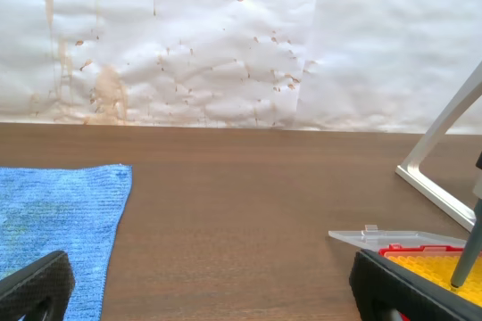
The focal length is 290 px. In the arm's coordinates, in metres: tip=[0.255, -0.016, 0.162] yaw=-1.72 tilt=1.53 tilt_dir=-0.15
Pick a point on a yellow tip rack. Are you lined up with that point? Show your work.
Yellow tip rack: pixel (437, 267)
Where the gripper would land, going straight down: below the image
Error right in the image ≈ 0.235 m
Error up in the image ≈ 0.150 m
Image right, in the arm's axes = (cos(yaw), sin(yaw)) = (cos(-1.72), sin(-1.72)) = (-0.149, -0.989)
Image up, in the arm's axes = (-sin(yaw), cos(yaw)) = (0.989, -0.149)
Move = error right * image right + error up * image up = 0.235 * (-0.149, -0.989) + 0.150 * (0.989, -0.149) = (0.113, -0.255) m
Goal = tip + move = (0.255, -0.016) + (0.113, -0.255) = (0.368, -0.271) m
Length of the move = sqrt(0.113^2 + (-0.255)^2) = 0.279 m
Lined up (within 0.02 m)? 0.279 >= 0.02, so no
